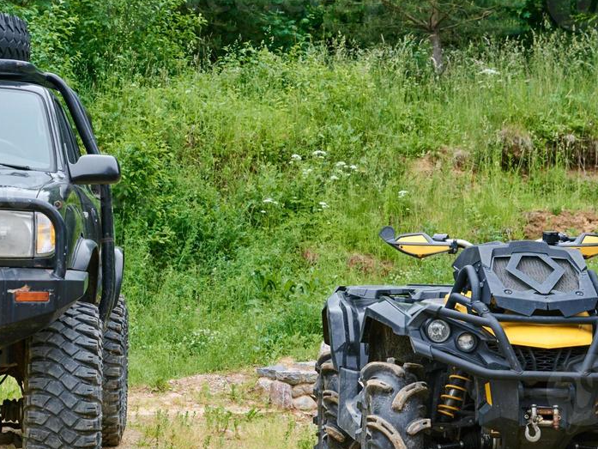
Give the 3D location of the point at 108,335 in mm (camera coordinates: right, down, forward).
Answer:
(-1233, 718, 8308)

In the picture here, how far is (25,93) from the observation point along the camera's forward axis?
7.13 metres

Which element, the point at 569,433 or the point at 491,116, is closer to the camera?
the point at 569,433

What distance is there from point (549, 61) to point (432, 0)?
2.23 metres

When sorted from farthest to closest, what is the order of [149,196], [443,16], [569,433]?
1. [443,16]
2. [149,196]
3. [569,433]

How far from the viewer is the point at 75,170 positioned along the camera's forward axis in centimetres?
651

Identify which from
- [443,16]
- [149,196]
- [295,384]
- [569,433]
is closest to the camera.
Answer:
[569,433]

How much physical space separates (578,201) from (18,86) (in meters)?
10.6

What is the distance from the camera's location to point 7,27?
7.83 metres

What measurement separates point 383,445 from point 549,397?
2.46ft

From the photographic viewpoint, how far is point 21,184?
19.5 ft

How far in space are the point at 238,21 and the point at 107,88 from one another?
20.4 ft

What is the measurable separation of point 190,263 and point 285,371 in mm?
4145

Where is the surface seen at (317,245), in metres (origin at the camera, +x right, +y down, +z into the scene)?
(0.22, 0.25, 15.57)

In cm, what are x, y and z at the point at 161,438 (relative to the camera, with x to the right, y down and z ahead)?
(-96, 150, 901)

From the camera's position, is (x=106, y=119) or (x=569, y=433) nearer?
(x=569, y=433)

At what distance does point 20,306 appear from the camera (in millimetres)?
5471

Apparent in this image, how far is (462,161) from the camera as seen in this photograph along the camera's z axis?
1738 centimetres

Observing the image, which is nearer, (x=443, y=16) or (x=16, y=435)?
(x=16, y=435)

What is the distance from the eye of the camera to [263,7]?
76.3 ft

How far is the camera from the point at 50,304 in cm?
553

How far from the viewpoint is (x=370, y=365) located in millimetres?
6090

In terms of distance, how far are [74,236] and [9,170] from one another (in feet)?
1.88
